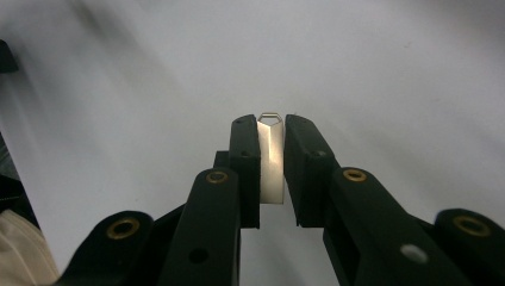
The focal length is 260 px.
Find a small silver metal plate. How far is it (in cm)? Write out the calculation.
Location: (270, 131)
Endpoints: (270, 112), (270, 203)
Size in pixels = 203 − 112 = 91 px
Real size ≈ 3.4 cm
Depth = focal length × real size / size in pixels = 260 × 3.4 / 91 = 9.7 cm
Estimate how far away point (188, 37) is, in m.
0.186
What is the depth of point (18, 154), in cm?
20.0
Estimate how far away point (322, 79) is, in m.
0.151
